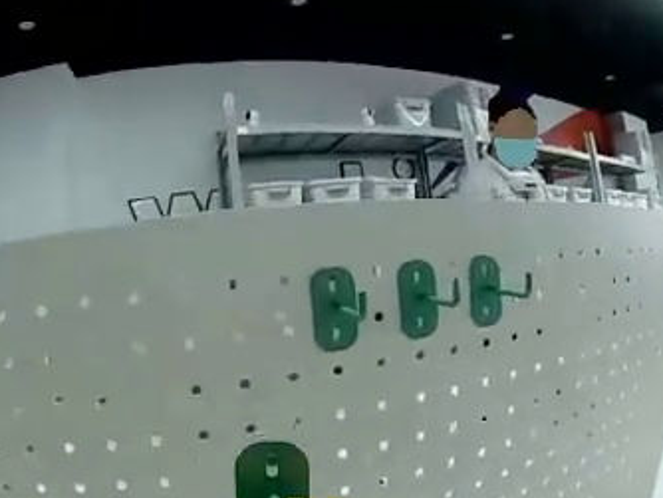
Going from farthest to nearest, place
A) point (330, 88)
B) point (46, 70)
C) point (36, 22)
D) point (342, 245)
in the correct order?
point (330, 88) → point (46, 70) → point (36, 22) → point (342, 245)

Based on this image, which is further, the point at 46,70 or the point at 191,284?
the point at 46,70

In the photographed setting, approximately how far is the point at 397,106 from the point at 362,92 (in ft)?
1.766

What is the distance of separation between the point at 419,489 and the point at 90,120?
2.912 meters

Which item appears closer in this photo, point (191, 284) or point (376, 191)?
point (191, 284)

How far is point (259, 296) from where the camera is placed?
0.212 m

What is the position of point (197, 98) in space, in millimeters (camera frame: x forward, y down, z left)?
(2670, -1065, 882)

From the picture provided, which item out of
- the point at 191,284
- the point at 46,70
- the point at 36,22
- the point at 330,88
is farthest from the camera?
the point at 330,88

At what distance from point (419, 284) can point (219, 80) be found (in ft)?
9.481

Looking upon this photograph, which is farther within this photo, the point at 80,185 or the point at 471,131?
the point at 471,131

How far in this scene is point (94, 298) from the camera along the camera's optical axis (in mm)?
186

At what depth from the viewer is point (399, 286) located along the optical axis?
9.26 inches

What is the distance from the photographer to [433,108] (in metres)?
2.887

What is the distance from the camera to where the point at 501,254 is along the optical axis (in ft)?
0.854

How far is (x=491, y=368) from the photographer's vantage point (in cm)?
25.5

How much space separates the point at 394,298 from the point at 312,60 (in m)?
3.134

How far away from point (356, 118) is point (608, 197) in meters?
2.325

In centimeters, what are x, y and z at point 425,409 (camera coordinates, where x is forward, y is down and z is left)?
(23.9, 9.5, -6.0)

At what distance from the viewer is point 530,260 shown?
268mm

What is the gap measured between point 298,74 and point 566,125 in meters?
2.686

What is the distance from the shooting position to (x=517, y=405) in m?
0.262

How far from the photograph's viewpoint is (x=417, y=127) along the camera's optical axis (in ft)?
8.688

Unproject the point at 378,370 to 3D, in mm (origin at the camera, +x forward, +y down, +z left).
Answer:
(230, 67, -27)
